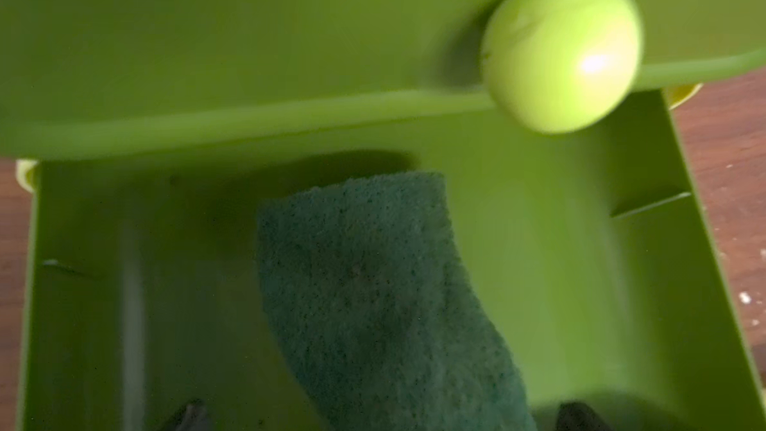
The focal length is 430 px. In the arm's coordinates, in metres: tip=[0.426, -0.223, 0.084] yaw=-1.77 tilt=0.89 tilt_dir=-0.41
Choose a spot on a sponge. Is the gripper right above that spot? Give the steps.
Sponge: at (385, 313)
Going straight down, the gripper lands at: (355, 390)
Offset right in the image ≈ 0.007 m
Offset up in the image ≈ 0.019 m
Image right, in the arm's axes = (cos(yaw), sin(yaw)) = (cos(-1.77), sin(-1.77)) = (-0.198, -0.980)
Image up, in the arm's axes = (-sin(yaw), cos(yaw)) = (0.980, -0.198)
Move = offset right × image right + offset up × image up = 0.007 × (-0.198, -0.980) + 0.019 × (0.980, -0.198) = (0.017, -0.011) m
Goal = tip + move = (0.426, -0.223) + (0.017, -0.011) = (0.443, -0.234) m
Distance to move = √(0.017² + (-0.011)²) = 0.02025 m
Lined up (within 0.02 m)? 0.02025 ≥ 0.02, so no
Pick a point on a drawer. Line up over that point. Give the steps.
Drawer: at (632, 281)
Going straight down, the gripper lands at: (355, 390)
Offset right in the image ≈ 0.112 m
Offset up in the image ≈ 0.033 m
Image right, in the arm's axes = (cos(yaw), sin(yaw)) = (cos(-1.77), sin(-1.77)) = (-0.198, -0.980)
Image up, in the arm's axes = (-sin(yaw), cos(yaw)) = (0.980, -0.198)
Move = offset right × image right + offset up × image up = 0.112 × (-0.198, -0.980) + 0.033 × (0.980, -0.198) = (0.010, -0.116) m
Goal = tip + move = (0.426, -0.223) + (0.010, -0.116) = (0.436, -0.339) m
Distance to move = √(0.010² + (-0.116)²) = 0.116 m
Lined up already (within 0.02 m)? 0.116 ≥ 0.02, so no
